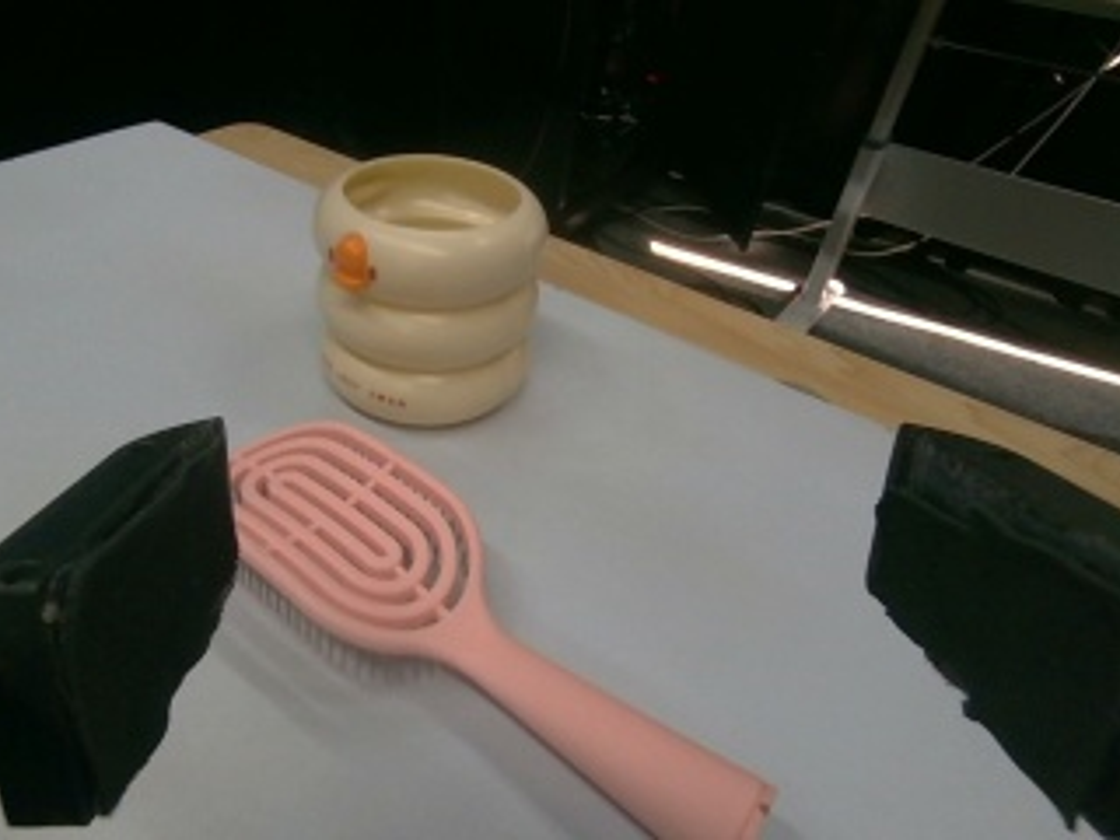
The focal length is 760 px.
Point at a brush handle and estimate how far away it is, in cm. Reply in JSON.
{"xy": [684, 792], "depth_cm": 20.3}
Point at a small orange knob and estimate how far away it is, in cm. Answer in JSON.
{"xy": [355, 271], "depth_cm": 30.4}
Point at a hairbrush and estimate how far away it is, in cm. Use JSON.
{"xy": [358, 540], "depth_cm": 26.4}
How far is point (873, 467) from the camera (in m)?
0.363
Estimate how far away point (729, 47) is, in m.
1.781
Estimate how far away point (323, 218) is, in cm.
31.7
